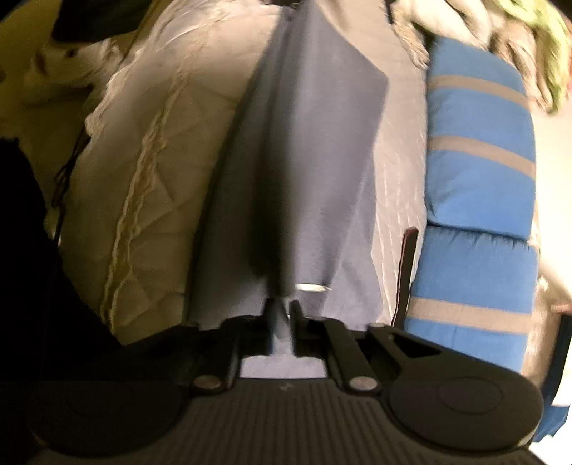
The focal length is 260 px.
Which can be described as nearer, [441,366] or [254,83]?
[441,366]

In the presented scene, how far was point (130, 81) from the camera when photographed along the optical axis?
0.140 meters

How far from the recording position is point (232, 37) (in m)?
0.168

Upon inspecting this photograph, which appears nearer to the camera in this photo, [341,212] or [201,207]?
[201,207]

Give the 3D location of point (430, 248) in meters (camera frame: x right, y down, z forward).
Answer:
(0.322, 0.016, 0.522)

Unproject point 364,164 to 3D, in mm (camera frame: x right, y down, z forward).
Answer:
(78, -75, 241)

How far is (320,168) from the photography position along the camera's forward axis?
204mm

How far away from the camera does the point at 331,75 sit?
0.686 ft

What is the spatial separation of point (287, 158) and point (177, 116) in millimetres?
84

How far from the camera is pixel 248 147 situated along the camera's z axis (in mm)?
175

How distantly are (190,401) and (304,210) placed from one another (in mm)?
165

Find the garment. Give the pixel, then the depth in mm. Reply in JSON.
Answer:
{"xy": [314, 172], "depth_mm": 201}

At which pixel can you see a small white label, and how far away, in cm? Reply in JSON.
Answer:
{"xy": [311, 287], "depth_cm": 21.2}

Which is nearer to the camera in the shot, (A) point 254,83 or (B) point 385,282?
(A) point 254,83

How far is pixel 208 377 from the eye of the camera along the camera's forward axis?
0.057 m

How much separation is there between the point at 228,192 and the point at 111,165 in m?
0.081

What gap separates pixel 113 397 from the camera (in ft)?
0.142

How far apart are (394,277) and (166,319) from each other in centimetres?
40.5

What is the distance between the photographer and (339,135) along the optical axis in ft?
0.713
